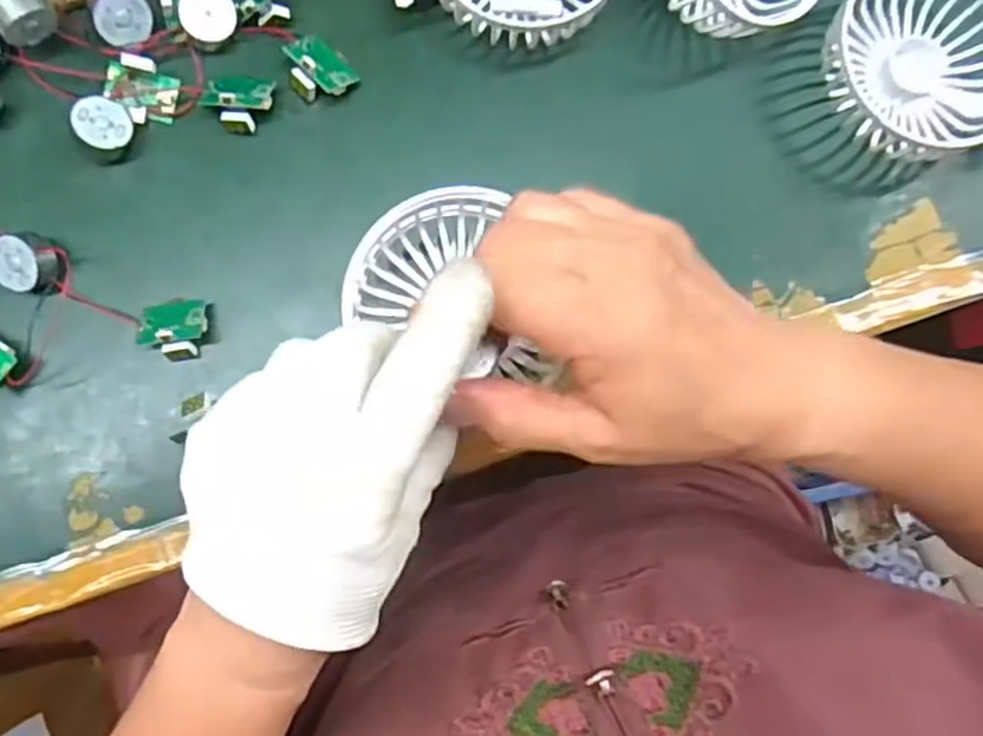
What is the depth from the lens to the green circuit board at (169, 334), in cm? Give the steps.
Edges: (137, 331), (210, 331)
True size across the line of sight ≈ 3.2 cm
Size in the image = 210 - 137 = 73 px
Focal length ≈ 780 px
Distance from the camera = focal length · true size / size in the image = 780 · 3.2 / 73 = 34.2 cm
